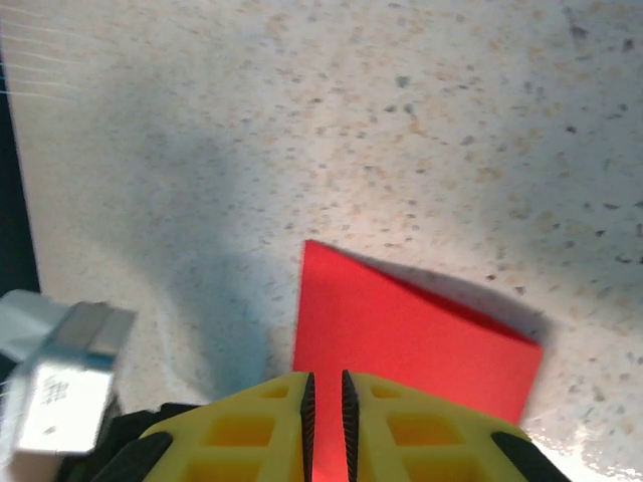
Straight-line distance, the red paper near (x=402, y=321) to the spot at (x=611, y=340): 61 millimeters.
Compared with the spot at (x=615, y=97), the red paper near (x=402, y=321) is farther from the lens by 50 millimeters.
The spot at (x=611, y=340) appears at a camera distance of 97 millimeters.
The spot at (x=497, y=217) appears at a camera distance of 111 millimeters.
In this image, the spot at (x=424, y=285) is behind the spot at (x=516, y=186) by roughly 25 millimeters.
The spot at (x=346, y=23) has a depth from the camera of 135 millimeters.
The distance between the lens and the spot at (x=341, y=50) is 139 millimeters.
